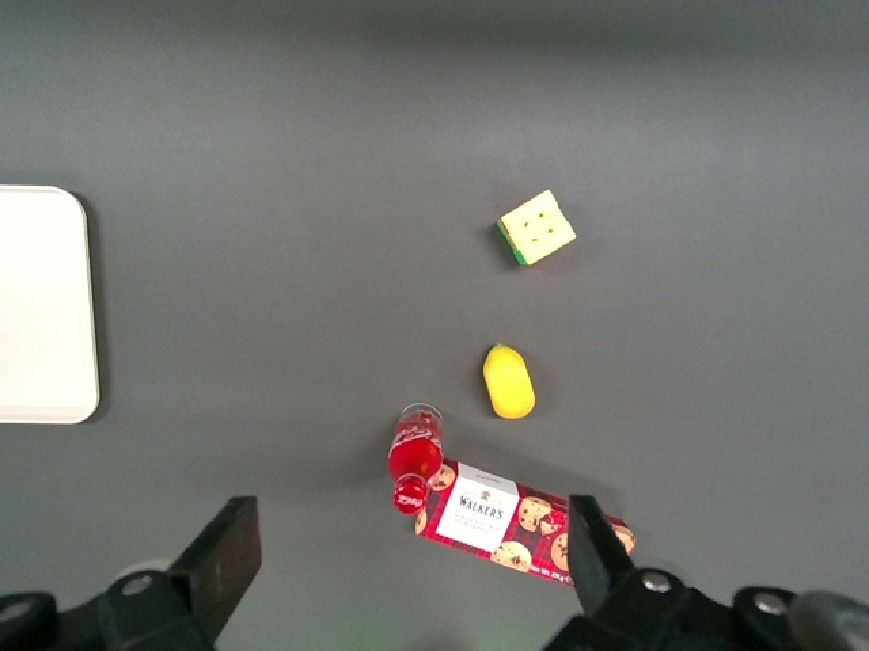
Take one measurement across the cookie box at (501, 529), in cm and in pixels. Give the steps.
Real span ~ 9.1 cm
Opposite edges: (491, 560), (518, 483)
Span in pixels = sqrt((518 - 491)**2 + (560 - 483)**2) = 82 px
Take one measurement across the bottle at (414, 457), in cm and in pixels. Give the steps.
Real span ~ 4.9 cm
Opposite edges: (390, 451), (440, 465)
Span in pixels = sqrt((440 - 390)**2 + (465 - 451)**2) = 52 px
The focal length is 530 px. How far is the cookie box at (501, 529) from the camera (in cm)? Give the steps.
Distance from the camera = focal length * real span / span in pixels = 530 * 9.1 / 82 = 58.8 cm
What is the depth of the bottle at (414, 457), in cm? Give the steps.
Distance from the camera = focal length * real span / span in pixels = 530 * 4.9 / 52 = 49.9 cm
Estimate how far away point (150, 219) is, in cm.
57.5
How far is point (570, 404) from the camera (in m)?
0.611
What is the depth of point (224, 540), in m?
0.116
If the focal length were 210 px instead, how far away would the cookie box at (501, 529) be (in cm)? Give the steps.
Distance from the camera = focal length * real span / span in pixels = 210 * 9.1 / 82 = 23.3 cm
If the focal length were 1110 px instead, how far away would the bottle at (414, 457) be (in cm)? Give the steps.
Distance from the camera = focal length * real span / span in pixels = 1110 * 4.9 / 52 = 104.6 cm
